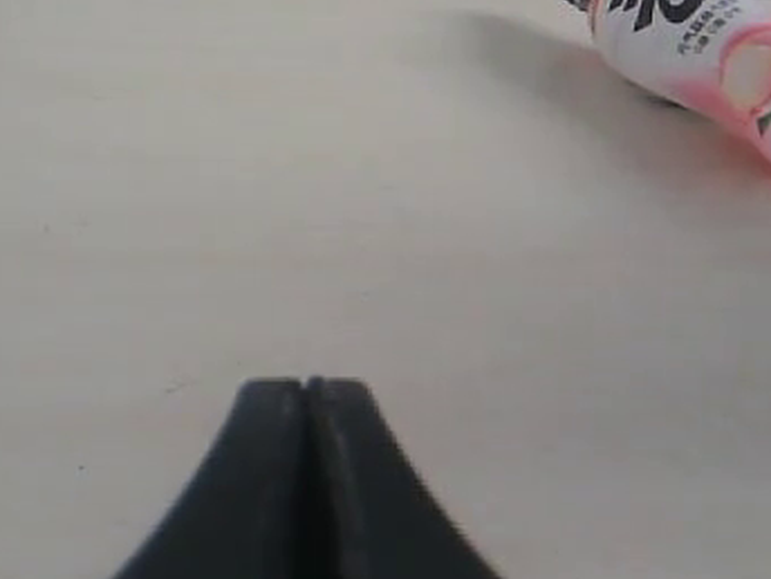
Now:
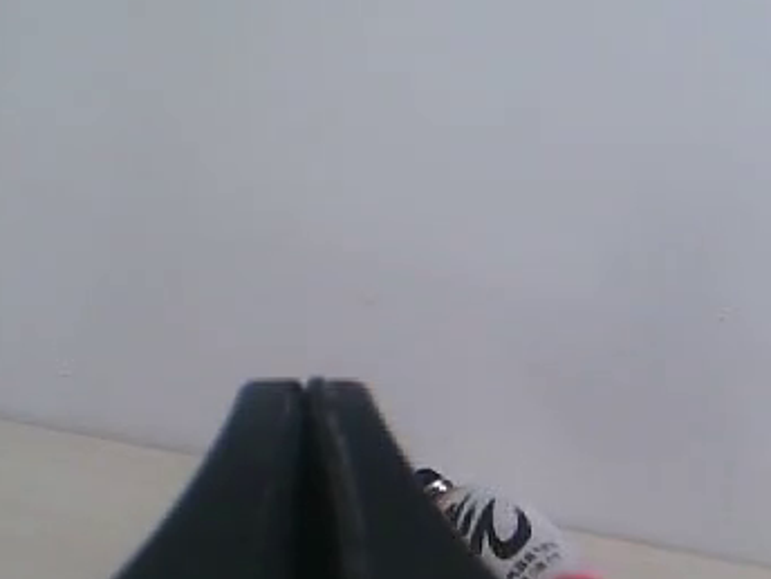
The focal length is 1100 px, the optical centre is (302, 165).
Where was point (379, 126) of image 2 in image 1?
out of view
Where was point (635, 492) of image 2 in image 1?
out of view
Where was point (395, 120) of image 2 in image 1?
out of view
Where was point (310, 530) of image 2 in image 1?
on the gripper
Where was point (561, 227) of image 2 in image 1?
out of view
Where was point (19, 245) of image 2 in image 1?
out of view
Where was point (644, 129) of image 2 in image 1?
out of view
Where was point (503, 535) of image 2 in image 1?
out of view
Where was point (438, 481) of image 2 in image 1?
out of view
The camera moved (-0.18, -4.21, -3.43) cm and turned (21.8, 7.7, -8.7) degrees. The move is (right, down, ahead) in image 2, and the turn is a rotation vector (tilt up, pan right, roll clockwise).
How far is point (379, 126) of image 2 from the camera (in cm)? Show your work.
Same point in image 1: out of view, so can't triangulate
Depth ≈ 66.5 cm
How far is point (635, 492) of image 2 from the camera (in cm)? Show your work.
Same point in image 1: out of view, so can't triangulate
Depth ≈ 74.9 cm
